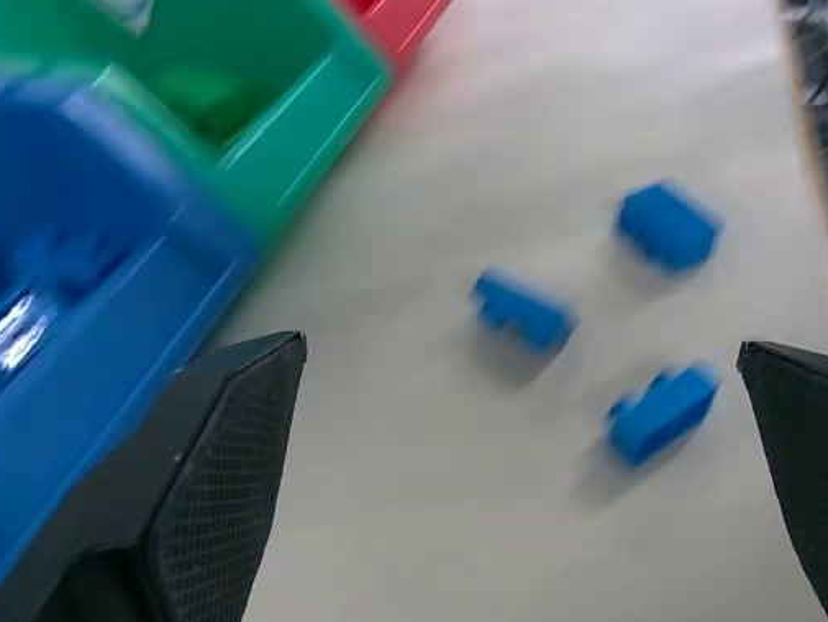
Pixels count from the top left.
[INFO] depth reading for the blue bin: 0.199 metres
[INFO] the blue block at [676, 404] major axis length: 0.033 metres
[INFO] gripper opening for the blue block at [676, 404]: 0.016 metres
